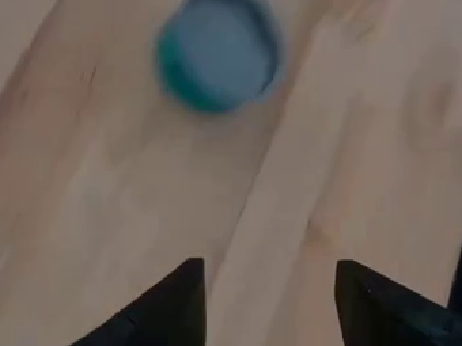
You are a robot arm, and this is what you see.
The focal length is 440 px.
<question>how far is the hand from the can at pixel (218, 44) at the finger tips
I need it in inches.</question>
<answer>6.4 in</answer>
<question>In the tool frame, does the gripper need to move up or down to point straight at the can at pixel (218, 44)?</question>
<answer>up</answer>
